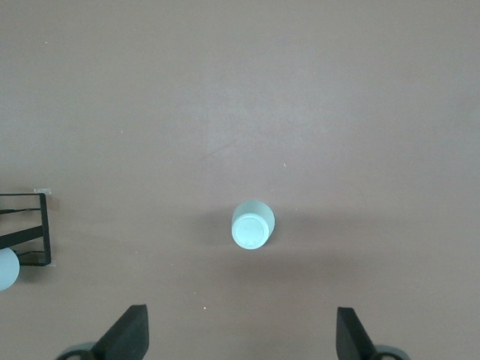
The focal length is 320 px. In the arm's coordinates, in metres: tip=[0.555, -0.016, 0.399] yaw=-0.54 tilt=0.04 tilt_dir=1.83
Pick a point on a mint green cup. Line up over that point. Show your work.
Mint green cup: pixel (252, 227)
Spot straight below the gripper: (263, 219)
Error right in the image ≈ -0.016 m
Error up in the image ≈ -0.011 m
Image right, in the arm's axes = (cos(yaw), sin(yaw)) = (cos(-0.54), sin(-0.54)) = (0.858, -0.514)
Image up, in the arm's axes = (-sin(yaw), cos(yaw)) = (0.514, 0.858)
Move = error right × image right + error up × image up = -0.016 × (0.858, -0.514) + (-0.011) × (0.514, 0.858) = (-0.019, -0.001) m
Target = tip + move = (0.555, -0.016) + (-0.019, -0.001) = (0.536, -0.017) m
Distance to move = √((-0.019)² + (-0.001)²) = 0.019 m
Already lined up (within 0.02 m)? 0.019 < 0.02, so yes
